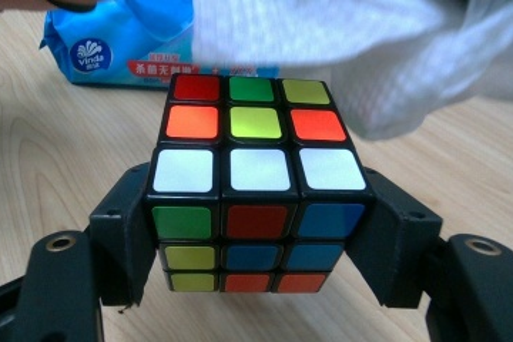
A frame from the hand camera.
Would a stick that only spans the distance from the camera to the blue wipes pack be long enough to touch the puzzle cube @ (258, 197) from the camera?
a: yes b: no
a
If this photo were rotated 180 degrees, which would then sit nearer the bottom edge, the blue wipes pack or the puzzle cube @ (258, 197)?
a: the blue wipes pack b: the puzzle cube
a
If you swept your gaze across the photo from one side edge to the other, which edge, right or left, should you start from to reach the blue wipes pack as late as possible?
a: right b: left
a
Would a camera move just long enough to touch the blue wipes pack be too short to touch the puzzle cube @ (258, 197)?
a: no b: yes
a
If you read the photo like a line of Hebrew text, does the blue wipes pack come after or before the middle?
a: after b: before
a
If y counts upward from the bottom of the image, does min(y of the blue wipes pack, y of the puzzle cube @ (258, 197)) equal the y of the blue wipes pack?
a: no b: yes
a
